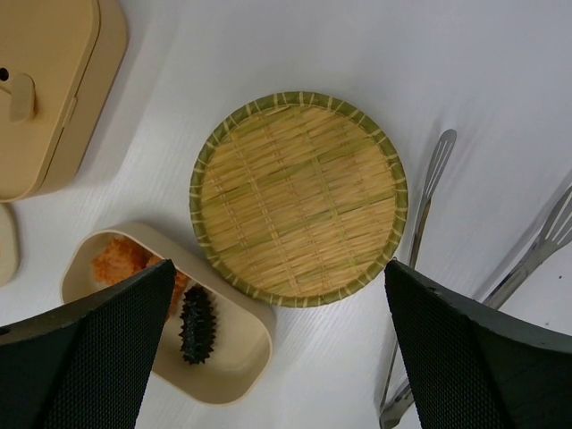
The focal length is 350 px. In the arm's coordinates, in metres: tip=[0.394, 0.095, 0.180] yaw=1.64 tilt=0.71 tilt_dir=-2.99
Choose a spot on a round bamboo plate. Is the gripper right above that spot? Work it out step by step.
Round bamboo plate: pixel (298, 185)
Going straight down, the gripper lands at: (292, 211)
Error right in the image ≈ 0.005 m
Error up in the image ≈ 0.023 m
Image right, in the arm's axes = (cos(yaw), sin(yaw)) = (cos(1.64), sin(1.64)) = (-0.069, 0.998)
Image up, in the arm's axes = (-sin(yaw), cos(yaw)) = (-0.998, -0.069)
Move = error right × image right + error up × image up = 0.005 × (-0.069, 0.998) + 0.023 × (-0.998, -0.069) = (-0.023, 0.003) m
Target = tip + move = (0.394, 0.095) + (-0.023, 0.003) = (0.371, 0.098) m
Length of the move = √((-0.023)² + 0.003²) = 0.023 m
Lined up (within 0.02 m)? 0.023 ≥ 0.02, so no
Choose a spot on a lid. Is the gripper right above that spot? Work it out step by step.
Lid: pixel (9, 240)
Going straight down, the gripper lands at: (292, 211)
Error right in the image ≈ -0.270 m
Error up in the image ≈ -0.034 m
Image right, in the arm's axes = (cos(yaw), sin(yaw)) = (cos(1.64), sin(1.64)) = (-0.069, 0.998)
Image up, in the arm's axes = (-sin(yaw), cos(yaw)) = (-0.998, -0.069)
Move = error right × image right + error up × image up = -0.270 × (-0.069, 0.998) + (-0.034) × (-0.998, -0.069) = (0.053, -0.267) m
Target = tip + move = (0.394, 0.095) + (0.053, -0.267) = (0.447, -0.172) m
Length of the move = √(0.053² + (-0.267)²) = 0.272 m
Lined up (within 0.02 m)? 0.272 ≥ 0.02, so no
